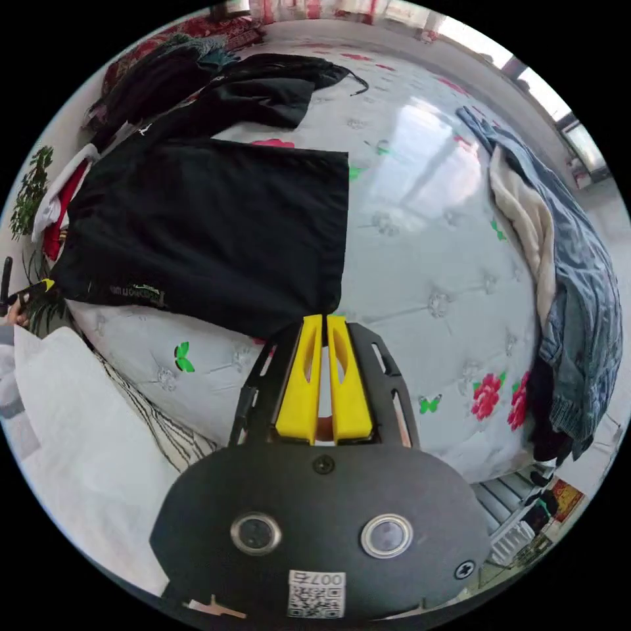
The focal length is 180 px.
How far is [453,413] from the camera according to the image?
243mm

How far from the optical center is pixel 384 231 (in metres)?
0.245

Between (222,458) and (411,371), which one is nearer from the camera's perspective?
(222,458)

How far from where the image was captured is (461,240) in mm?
249

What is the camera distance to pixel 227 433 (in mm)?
226

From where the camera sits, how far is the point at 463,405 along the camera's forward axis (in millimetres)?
244

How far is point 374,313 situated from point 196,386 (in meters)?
0.276

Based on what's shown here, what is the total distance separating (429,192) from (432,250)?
0.124m

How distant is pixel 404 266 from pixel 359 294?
0.272 ft

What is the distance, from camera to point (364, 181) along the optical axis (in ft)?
0.809

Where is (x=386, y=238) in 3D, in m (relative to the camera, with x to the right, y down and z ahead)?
(0.106, -0.124, 0.245)

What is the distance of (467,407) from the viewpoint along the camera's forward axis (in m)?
0.244

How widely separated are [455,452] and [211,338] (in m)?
0.475

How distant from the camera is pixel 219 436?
0.737ft

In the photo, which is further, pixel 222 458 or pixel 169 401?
pixel 169 401

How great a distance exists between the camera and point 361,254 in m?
0.244

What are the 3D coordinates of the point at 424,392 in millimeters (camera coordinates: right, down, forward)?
(168, 107, 241)

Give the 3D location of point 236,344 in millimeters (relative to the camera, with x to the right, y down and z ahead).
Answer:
(-103, 30, 230)

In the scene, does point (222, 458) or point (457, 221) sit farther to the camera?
point (457, 221)

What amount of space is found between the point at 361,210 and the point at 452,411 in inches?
14.32

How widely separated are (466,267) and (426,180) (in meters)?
0.182
